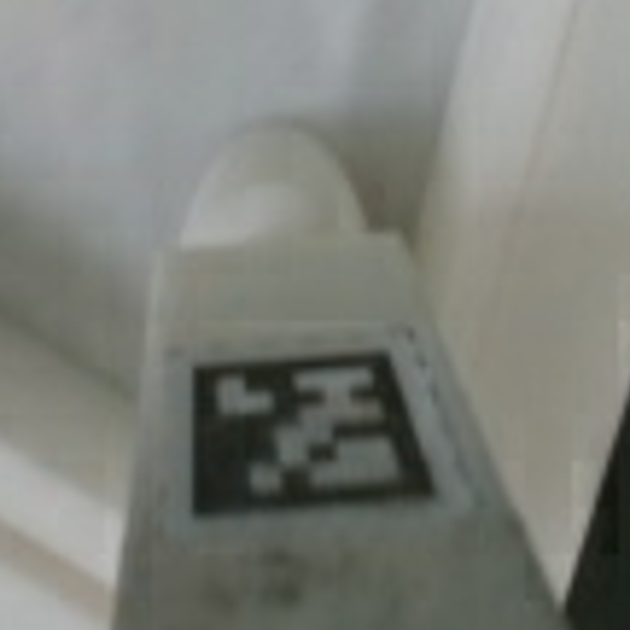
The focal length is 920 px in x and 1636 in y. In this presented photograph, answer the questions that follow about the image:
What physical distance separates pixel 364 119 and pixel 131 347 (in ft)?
0.15

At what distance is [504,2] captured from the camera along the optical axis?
130 millimetres

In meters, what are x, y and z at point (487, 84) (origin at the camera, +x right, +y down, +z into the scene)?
(0.024, -0.018, 0.130)

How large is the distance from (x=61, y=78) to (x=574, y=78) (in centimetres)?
7.8

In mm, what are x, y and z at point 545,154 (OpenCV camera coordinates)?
(31, -12, 127)

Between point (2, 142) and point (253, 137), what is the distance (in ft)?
0.14

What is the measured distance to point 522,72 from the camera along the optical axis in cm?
12.4

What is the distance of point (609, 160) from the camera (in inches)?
5.01

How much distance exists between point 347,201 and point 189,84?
2.8 cm

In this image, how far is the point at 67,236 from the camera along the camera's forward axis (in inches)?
5.91

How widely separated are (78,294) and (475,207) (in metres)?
0.07

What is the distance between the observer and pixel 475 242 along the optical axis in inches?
5.05

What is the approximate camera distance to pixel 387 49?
5.83 inches

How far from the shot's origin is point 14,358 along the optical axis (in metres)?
0.15

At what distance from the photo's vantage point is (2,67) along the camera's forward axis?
0.14 m

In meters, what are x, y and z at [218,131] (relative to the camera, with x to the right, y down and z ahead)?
(-0.016, -0.017, 0.149)

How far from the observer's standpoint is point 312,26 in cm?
14.7
